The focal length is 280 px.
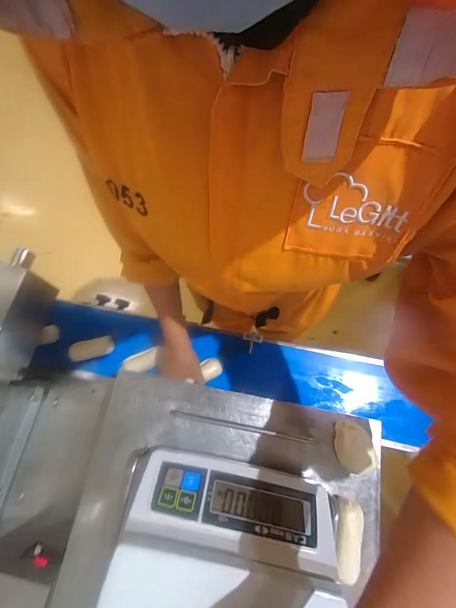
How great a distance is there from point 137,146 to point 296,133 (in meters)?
0.126

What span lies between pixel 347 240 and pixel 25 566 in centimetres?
66.7

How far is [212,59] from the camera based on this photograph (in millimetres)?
158

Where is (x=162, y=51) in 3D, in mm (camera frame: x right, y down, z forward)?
(-39, -150, 163)

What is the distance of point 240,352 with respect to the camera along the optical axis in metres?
0.639

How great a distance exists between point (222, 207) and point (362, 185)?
0.332 ft

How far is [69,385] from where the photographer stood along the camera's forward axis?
657mm

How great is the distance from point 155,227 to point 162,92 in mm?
114

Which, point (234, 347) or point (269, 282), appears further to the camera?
point (234, 347)

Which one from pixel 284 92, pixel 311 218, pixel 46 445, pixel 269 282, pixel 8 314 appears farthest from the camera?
pixel 46 445

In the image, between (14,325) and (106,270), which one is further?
(106,270)

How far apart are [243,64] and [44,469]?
2.565 feet

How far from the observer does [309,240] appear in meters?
0.221

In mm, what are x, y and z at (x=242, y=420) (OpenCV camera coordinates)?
(23, 177, 419)

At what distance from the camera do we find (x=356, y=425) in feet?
1.425

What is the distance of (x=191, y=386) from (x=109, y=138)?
1.132 feet

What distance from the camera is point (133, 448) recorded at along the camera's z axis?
407mm

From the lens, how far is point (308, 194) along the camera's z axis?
19.5 cm

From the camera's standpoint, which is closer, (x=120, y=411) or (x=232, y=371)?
(x=120, y=411)

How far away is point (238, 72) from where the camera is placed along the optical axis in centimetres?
14.7

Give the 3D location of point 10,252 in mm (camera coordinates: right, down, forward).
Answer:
(-439, -105, 556)

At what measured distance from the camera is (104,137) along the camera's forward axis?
233 mm

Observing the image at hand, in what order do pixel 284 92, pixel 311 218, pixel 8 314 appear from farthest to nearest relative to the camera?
pixel 8 314
pixel 311 218
pixel 284 92
